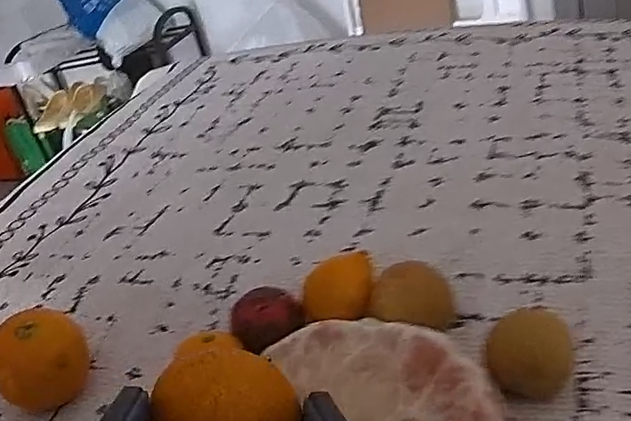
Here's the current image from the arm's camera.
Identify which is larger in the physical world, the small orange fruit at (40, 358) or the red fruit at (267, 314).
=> the small orange fruit
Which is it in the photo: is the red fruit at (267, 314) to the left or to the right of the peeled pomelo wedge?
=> left
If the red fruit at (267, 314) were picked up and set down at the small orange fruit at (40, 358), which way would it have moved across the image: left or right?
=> left
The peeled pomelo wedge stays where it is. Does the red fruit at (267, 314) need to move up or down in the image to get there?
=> down
